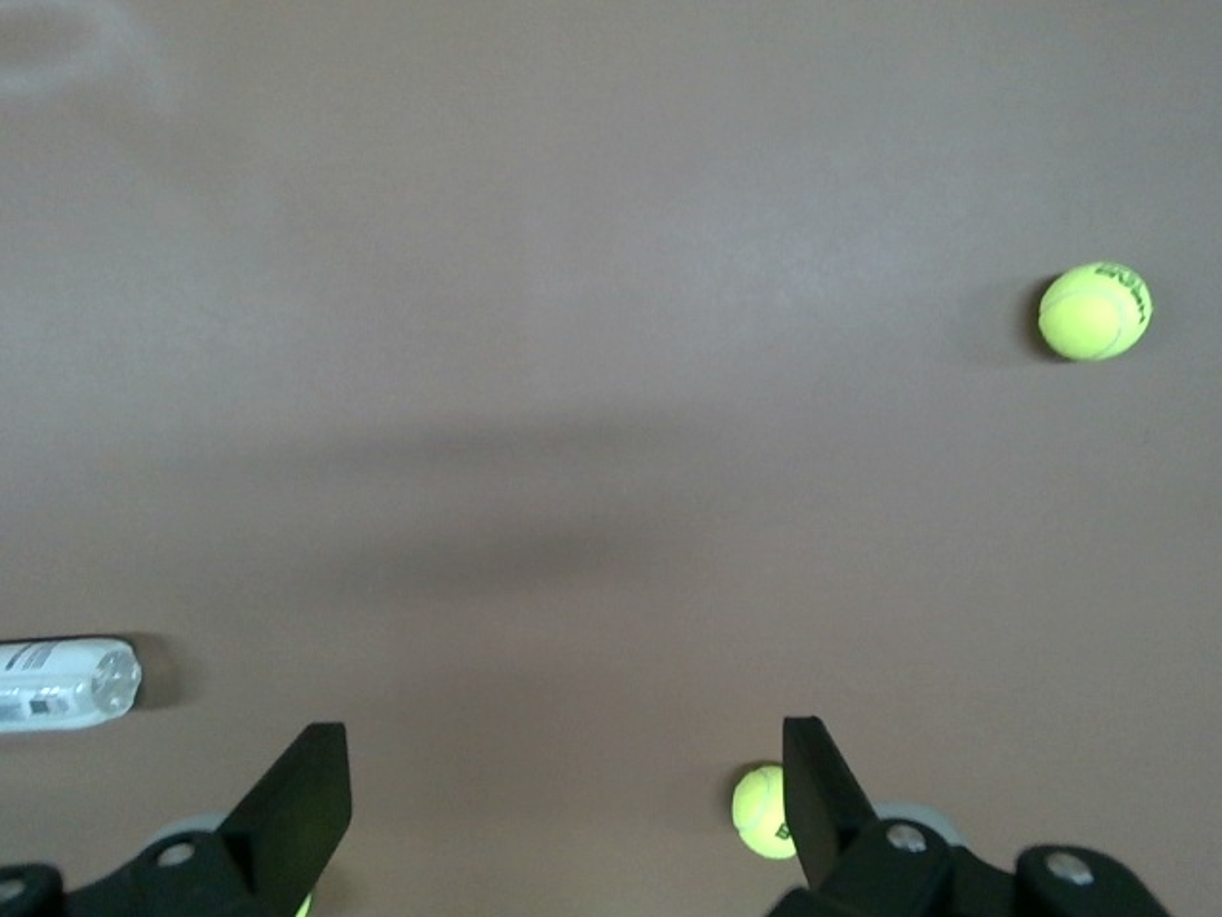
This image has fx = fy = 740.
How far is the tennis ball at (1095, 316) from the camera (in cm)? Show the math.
Physical size ≈ 6.7 cm
Opposite edges: (1095, 262), (1095, 360)
Size in pixels = 360 − 262 = 98 px
Distance from the camera = focal length × physical size ÷ size in pixels = 740 × 6.7 ÷ 98 = 50.6 cm
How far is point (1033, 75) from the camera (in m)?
0.53
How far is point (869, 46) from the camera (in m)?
0.53
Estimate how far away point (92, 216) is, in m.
0.60
